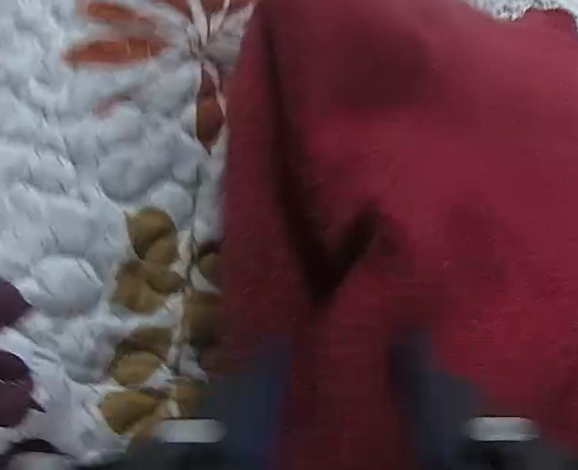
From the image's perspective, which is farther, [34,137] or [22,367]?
[34,137]

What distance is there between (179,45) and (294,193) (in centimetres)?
9.3

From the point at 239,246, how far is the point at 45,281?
0.069 metres

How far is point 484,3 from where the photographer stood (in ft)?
1.142

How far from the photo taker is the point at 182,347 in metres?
0.162

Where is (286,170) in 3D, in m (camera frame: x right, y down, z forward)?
(-0.001, -0.024, 0.183)

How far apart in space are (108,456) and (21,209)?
84 mm

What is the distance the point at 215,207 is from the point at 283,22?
0.082 meters

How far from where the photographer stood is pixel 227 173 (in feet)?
0.617

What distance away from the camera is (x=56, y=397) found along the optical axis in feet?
0.434

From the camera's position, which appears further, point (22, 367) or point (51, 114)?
point (51, 114)

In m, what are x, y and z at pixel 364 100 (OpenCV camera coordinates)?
(0.030, -0.054, 0.189)

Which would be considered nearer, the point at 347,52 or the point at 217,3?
the point at 347,52

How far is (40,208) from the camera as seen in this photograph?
5.98 inches

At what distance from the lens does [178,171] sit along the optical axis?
0.613 feet

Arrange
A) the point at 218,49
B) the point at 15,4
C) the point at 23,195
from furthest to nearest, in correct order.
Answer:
the point at 218,49
the point at 15,4
the point at 23,195

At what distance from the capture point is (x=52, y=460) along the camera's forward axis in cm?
12.2

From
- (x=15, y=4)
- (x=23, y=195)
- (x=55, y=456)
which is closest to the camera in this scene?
(x=55, y=456)

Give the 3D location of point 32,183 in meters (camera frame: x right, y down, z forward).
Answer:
(-0.090, -0.017, 0.153)

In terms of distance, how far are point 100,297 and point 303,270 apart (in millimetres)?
70

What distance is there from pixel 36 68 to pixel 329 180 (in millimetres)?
124

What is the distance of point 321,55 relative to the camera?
0.187 m

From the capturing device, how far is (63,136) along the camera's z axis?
6.51 inches
